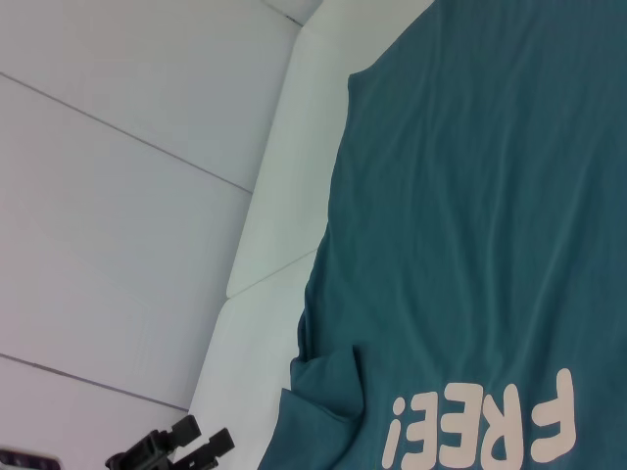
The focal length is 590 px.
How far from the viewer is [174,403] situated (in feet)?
3.139

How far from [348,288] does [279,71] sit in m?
0.717

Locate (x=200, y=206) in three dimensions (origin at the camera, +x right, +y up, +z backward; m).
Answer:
(-0.207, 0.056, -1.035)

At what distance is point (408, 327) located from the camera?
1.580ft

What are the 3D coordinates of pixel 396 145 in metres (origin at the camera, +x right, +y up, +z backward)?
(0.081, 0.098, -0.625)

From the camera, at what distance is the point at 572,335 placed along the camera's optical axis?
1.101 ft

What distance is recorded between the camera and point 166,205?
1003mm

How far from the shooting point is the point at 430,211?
51.8 cm

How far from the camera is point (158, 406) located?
94.4 cm

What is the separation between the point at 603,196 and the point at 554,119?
88 millimetres

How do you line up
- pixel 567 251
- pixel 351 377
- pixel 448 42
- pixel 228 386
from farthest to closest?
pixel 228 386 → pixel 448 42 → pixel 351 377 → pixel 567 251

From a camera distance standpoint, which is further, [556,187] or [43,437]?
[43,437]

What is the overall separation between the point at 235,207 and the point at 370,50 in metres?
0.394

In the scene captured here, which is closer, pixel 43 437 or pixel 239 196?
pixel 43 437

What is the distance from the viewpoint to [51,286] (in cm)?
89.0

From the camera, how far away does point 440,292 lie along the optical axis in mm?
462

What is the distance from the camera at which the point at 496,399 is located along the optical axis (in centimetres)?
36.7

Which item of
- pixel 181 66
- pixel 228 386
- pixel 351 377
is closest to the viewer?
pixel 351 377

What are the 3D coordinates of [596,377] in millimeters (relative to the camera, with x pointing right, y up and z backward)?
(145, -73, -313)

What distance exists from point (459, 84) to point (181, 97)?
2.093 ft

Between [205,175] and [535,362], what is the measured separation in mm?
797

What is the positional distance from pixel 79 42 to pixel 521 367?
0.904 meters

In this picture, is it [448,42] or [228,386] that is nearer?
[448,42]
